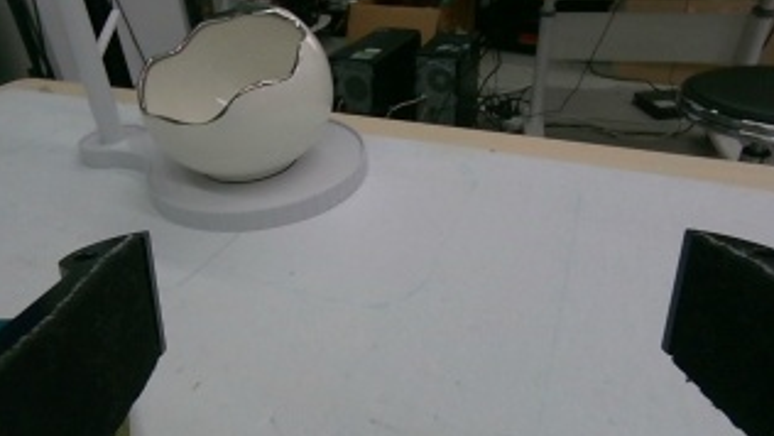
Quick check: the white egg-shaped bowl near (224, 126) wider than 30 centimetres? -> no
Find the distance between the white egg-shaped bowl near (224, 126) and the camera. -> around 32.4 centimetres
